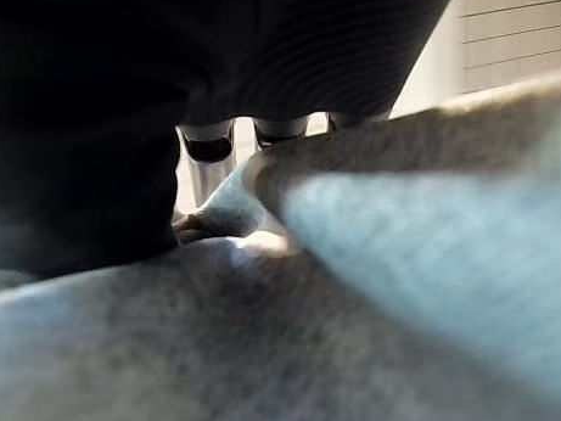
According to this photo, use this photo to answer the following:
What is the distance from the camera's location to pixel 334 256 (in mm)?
69

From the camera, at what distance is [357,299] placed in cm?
6.6

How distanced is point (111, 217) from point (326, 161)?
0.04 m

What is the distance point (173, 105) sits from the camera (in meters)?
0.07

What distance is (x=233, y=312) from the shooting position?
67 mm

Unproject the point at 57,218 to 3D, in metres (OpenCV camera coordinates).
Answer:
(-0.039, 0.001, 0.067)

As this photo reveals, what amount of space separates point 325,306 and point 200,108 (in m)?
0.05

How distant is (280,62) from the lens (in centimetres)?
7.7

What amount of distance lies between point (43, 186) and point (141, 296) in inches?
0.95

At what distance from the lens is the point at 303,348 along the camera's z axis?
62 millimetres

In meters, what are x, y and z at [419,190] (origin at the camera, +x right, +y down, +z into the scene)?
(0.024, -0.003, 0.069)

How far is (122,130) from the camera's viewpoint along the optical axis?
0.06m

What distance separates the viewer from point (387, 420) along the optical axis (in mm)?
56

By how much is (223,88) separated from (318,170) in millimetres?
23

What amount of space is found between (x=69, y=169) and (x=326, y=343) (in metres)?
0.05

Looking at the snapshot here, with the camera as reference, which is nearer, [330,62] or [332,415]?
[332,415]

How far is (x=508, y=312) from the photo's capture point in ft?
0.18

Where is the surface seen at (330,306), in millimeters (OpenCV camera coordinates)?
(9, 17, 67)

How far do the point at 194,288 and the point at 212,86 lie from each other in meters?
0.04
